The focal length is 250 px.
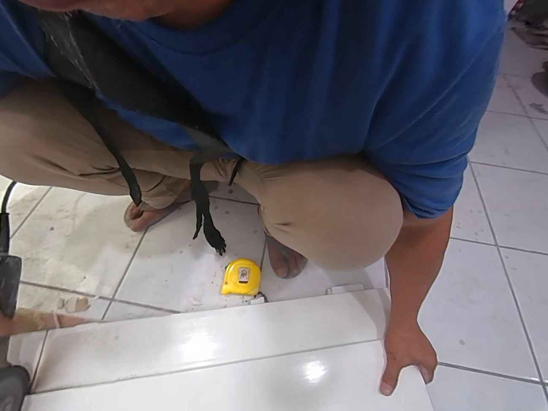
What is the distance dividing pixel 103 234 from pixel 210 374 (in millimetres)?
408

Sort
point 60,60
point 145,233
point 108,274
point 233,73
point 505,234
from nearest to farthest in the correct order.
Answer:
1. point 233,73
2. point 60,60
3. point 108,274
4. point 145,233
5. point 505,234

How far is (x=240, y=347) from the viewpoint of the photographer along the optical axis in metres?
0.47

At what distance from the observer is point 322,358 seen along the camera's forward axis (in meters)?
0.47

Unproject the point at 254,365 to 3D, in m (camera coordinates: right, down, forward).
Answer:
(-0.036, 0.293, 0.454)

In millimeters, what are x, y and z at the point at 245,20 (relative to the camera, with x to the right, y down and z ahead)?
(-19, -120, 160)

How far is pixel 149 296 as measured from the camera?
0.53 m

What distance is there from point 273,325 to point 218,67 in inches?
18.14

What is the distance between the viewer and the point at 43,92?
0.851ft

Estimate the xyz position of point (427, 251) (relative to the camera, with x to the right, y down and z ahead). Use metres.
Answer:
(0.232, 0.070, 0.375)

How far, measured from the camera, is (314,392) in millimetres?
437

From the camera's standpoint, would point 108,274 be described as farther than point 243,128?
Yes

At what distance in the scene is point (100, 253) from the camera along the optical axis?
57.6 cm

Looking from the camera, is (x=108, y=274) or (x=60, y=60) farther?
(x=108, y=274)

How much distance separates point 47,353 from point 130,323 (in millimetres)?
137

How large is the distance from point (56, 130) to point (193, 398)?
451mm

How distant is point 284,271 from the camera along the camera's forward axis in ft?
1.84

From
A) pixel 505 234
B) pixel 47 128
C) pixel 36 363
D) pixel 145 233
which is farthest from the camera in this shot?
pixel 505 234

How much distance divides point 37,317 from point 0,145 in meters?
0.39

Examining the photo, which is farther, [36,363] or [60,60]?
[36,363]

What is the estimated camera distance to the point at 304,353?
0.47 meters

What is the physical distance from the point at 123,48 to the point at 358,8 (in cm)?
16.9

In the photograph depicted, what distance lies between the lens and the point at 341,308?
1.689 ft
